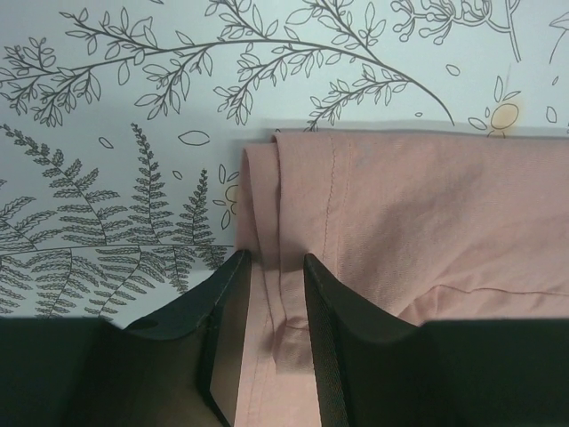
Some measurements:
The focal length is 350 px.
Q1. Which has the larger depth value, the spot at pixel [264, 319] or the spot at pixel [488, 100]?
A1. The spot at pixel [264, 319]

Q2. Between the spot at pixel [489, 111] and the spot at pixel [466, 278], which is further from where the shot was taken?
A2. The spot at pixel [466, 278]

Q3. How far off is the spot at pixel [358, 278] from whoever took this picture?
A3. 157 millimetres

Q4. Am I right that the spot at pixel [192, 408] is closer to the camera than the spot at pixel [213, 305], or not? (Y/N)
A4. Y

